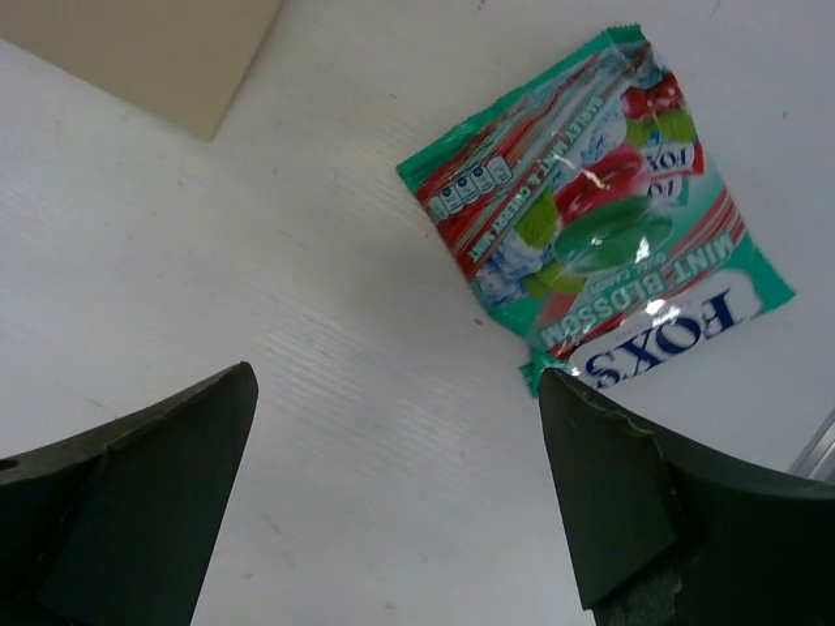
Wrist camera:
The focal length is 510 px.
is it lined up with the packet within 3.6 centimeters or not
Nope.
How much approach distance remains between the fingertips and the packet? Reply in plain English.
About 10.2 centimeters, forward only.
